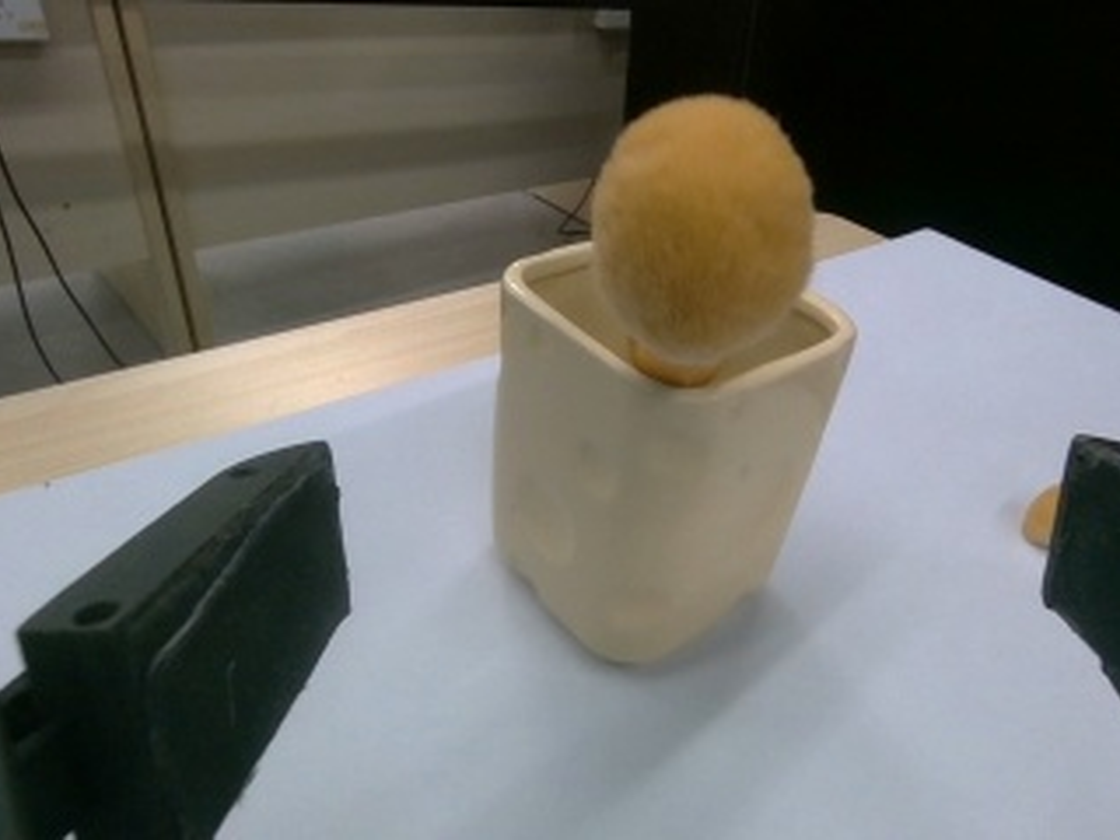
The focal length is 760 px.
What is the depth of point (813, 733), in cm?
23.0
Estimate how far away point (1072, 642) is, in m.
0.274
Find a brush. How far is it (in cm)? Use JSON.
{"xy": [705, 211], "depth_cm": 12.1}
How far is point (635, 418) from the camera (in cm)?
18.1
